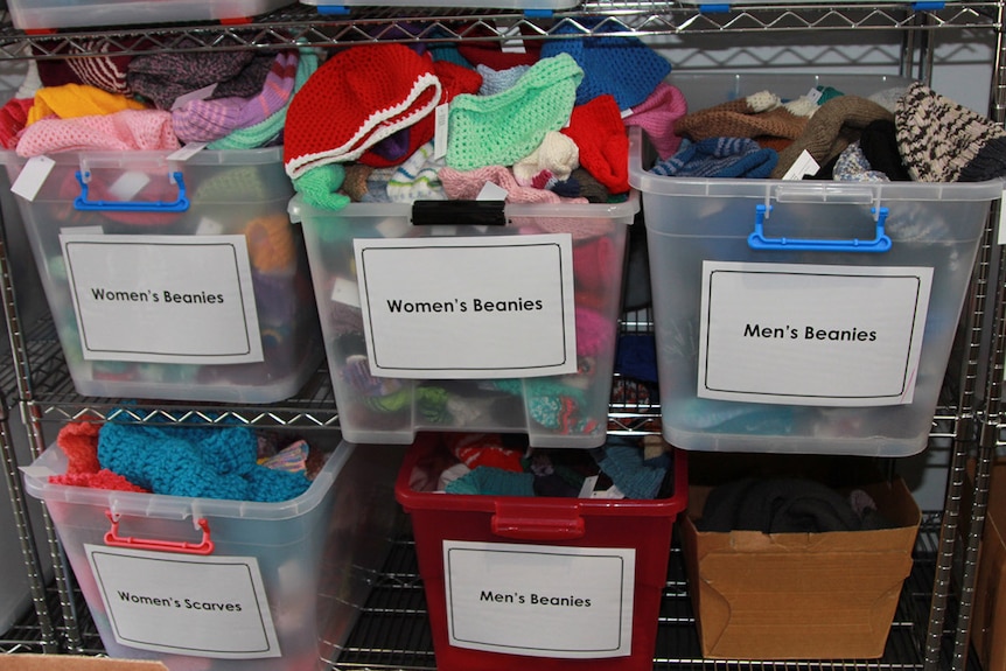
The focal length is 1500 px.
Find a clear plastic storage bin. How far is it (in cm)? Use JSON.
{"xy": [804, 294], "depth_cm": 184.9}
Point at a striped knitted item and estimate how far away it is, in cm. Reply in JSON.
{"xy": [719, 160], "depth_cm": 195.3}
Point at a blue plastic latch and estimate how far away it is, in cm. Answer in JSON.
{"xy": [818, 244], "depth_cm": 181.2}
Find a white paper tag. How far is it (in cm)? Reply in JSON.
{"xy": [810, 334], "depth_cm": 187.1}
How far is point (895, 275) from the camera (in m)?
1.827
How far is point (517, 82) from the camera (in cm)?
196.7
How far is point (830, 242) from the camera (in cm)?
181.3
